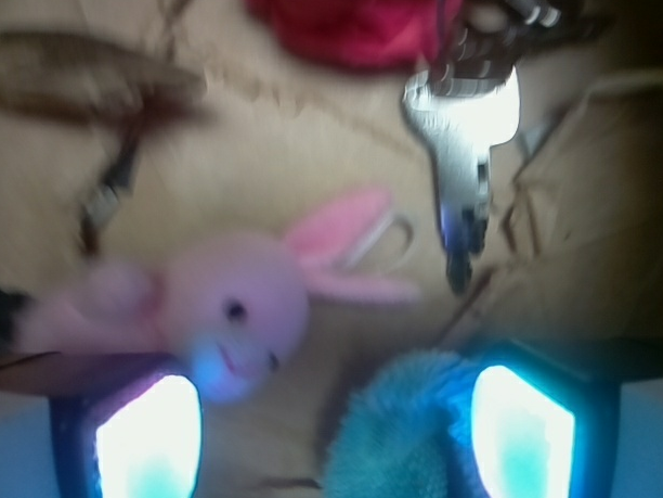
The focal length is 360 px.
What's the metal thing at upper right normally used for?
Opening a lock
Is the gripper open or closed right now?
Open
How far off is pixel <431, 12> from the point near <348, 23>? Reply in plain English.
The direct distance between the point near <348, 23> and pixel <431, 12> works out to 0.020 metres.
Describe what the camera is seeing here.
A blurry view of a pink bunny toy, a metal key, something fuzzy and blue, and something red on a tan surface, with two brightly lit gripper fingers at the bottom.
